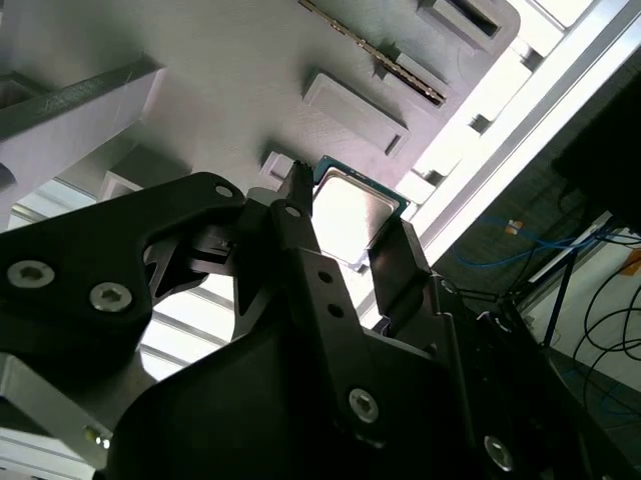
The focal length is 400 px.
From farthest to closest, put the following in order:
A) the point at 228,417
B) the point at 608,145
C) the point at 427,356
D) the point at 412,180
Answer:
1. the point at 608,145
2. the point at 412,180
3. the point at 427,356
4. the point at 228,417

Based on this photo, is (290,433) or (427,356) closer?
(290,433)

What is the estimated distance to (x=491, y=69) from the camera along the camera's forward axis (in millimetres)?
210

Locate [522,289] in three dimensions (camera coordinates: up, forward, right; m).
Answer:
(-0.164, 1.227, 0.631)

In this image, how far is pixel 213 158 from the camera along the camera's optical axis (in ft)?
0.75

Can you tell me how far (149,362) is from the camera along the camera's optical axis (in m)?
0.33

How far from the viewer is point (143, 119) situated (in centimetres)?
21.8

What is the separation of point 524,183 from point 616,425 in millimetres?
1268

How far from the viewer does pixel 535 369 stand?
101 millimetres

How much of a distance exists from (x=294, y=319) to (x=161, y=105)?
0.18 m

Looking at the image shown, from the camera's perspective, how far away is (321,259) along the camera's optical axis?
3.82 inches

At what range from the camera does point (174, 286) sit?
11.3 cm

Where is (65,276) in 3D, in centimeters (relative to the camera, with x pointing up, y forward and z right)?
(-0.7, 6.8, -4.4)

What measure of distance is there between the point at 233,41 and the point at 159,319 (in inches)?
8.42

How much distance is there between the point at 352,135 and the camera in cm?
22.1

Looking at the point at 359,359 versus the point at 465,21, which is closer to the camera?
the point at 359,359

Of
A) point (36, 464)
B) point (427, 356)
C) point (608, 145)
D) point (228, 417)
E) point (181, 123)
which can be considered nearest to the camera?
point (228, 417)

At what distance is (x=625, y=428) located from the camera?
169.0cm

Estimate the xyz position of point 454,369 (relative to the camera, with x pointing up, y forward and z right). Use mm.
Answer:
(-29, 86, 29)

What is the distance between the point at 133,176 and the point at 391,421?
0.598ft

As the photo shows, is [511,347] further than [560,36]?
No

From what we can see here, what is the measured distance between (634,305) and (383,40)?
1.45 metres

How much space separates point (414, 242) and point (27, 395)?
0.12 meters
